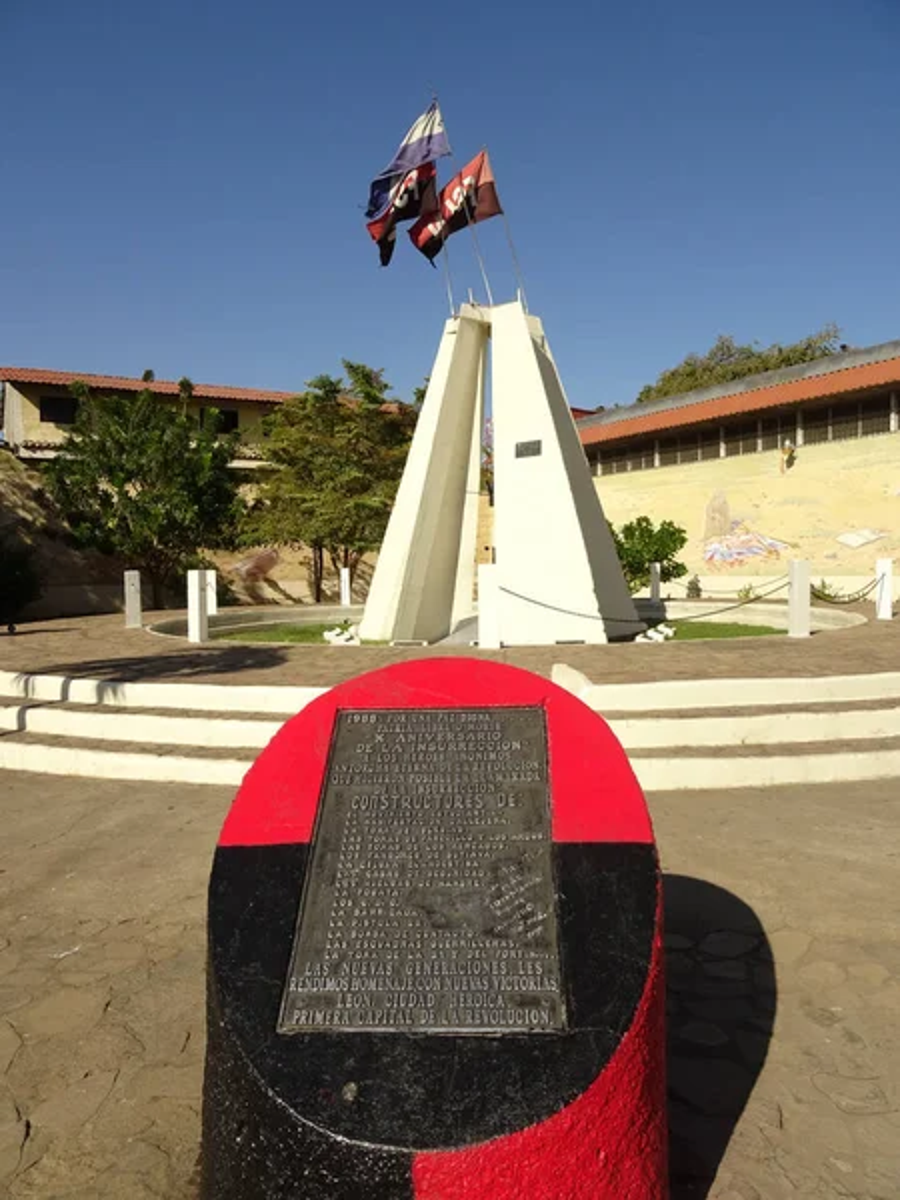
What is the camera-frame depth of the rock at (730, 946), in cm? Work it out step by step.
Edges: (701, 942), (758, 946)
Physical size across the view ≈ 23.4 cm
Apparent size = √((758 - 701)² + (946 - 942)²) = 57 px
Focal length ≈ 850 px
Depth = focal length · physical size / apparent size = 850 · 23.4 / 57 = 348.9 cm
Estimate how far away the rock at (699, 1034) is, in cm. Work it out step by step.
Edges: (678, 1030), (728, 1039)
Physical size across the view ≈ 16.9 cm
Apparent size = √((728 - 678)² + (1039 - 1030)²) = 51 px
Depth = focal length · physical size / apparent size = 850 · 16.9 / 51 = 281.7 cm
